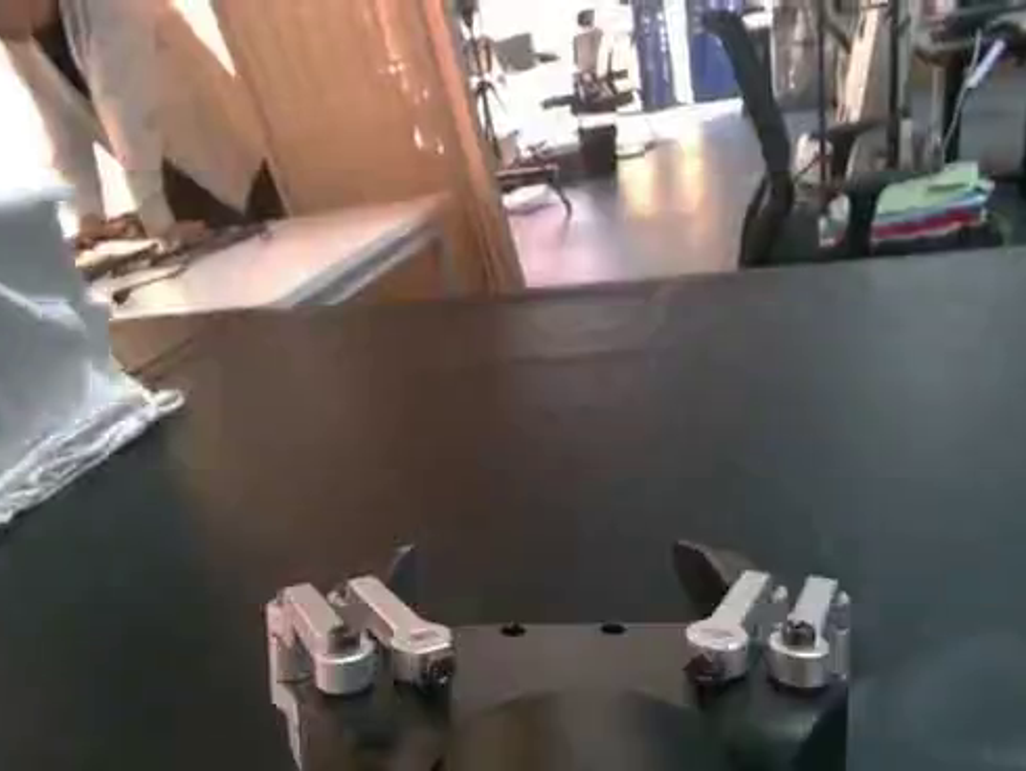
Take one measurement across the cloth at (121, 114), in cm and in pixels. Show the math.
Physical size: about 46.3 cm
Edge pixels: (52, 143), (228, 71)
Apparent size = sqrt((228 - 52)^2 + (143 - 71)^2) = 190 px
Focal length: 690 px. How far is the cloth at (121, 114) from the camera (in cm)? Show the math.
Distance = focal length * physical size / apparent size = 690 * 46.3 / 190 = 168.1 cm
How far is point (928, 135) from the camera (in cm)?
208.1
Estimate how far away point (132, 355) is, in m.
0.819
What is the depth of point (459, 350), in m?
0.601
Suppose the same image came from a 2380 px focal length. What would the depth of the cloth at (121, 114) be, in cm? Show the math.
Distance = focal length * physical size / apparent size = 2380 * 46.3 / 190 = 580.0 cm
